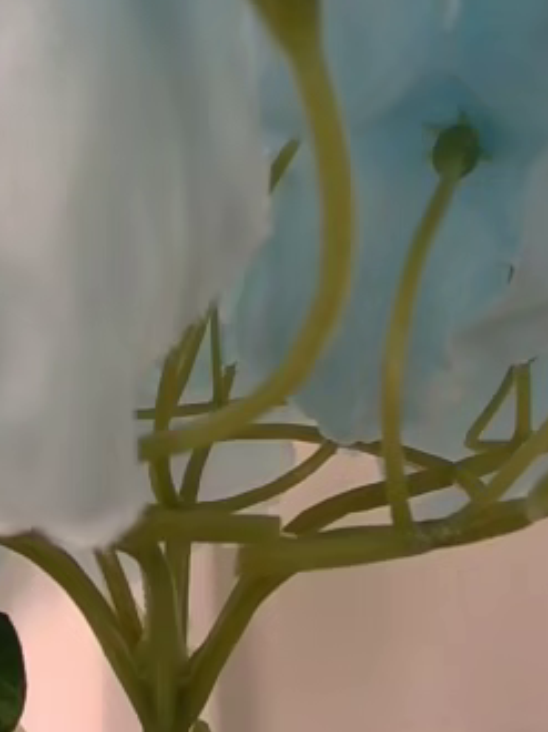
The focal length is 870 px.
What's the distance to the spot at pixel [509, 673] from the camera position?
Close to 0.283 metres.
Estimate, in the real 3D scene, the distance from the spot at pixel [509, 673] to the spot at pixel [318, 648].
That's roughly 0.059 metres.
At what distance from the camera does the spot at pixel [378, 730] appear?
It's about 0.283 metres away.
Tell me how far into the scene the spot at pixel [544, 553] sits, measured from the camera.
Depth: 0.287 metres.
